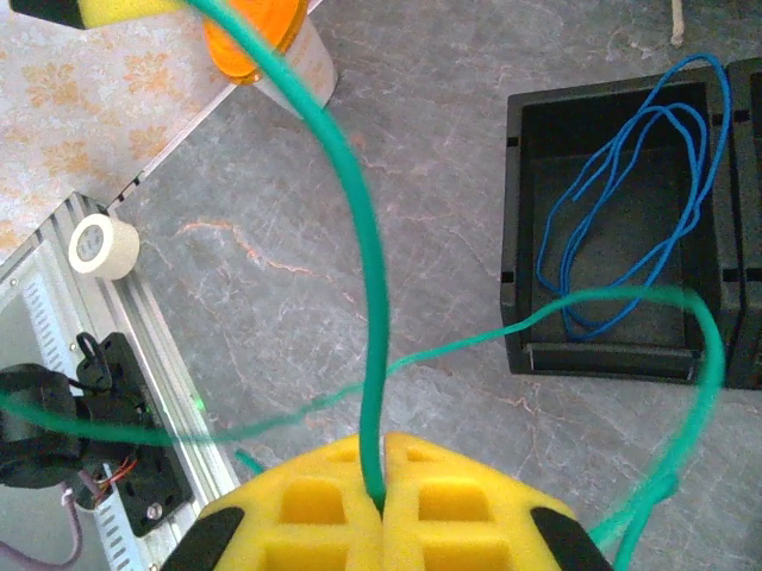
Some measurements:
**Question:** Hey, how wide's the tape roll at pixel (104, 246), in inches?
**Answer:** 2.9 inches

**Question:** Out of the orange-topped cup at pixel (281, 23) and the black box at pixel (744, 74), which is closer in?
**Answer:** The black box

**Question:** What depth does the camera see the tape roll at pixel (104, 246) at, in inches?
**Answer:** 19.3 inches

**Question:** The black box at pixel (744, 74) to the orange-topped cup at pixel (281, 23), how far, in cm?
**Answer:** 31.5 centimetres

